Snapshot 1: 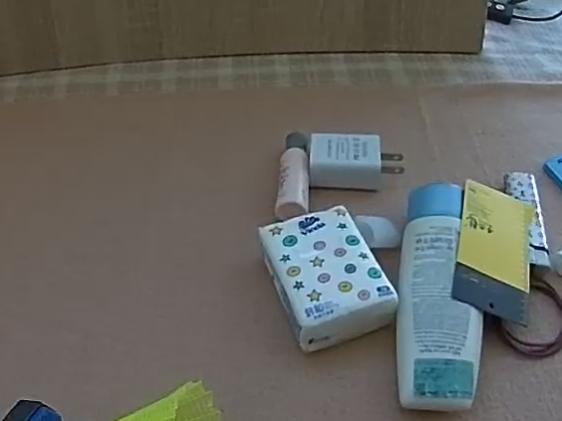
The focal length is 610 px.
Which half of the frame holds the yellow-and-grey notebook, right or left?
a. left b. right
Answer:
b
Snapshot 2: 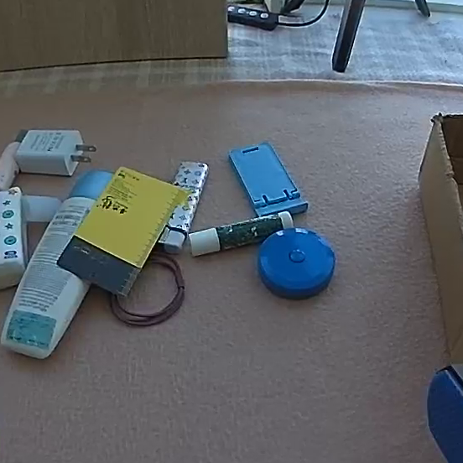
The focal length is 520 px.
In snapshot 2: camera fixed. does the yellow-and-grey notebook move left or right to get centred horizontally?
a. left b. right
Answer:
b
